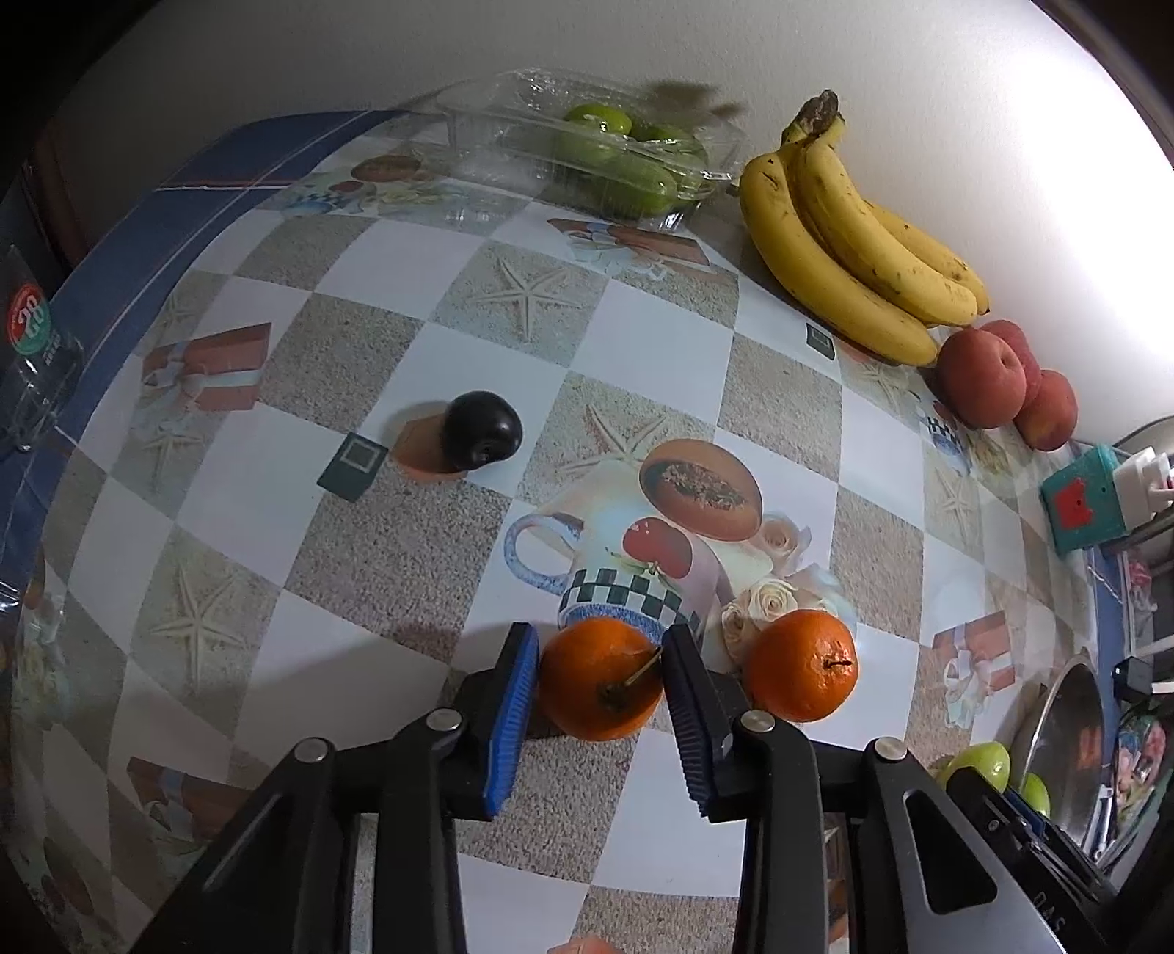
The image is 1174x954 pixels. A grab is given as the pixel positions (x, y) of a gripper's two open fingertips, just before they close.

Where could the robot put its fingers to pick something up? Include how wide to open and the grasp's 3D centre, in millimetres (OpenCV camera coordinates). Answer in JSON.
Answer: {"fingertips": [[460, 390], [501, 492]], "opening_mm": 45, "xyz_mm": [-41, -28, 156]}

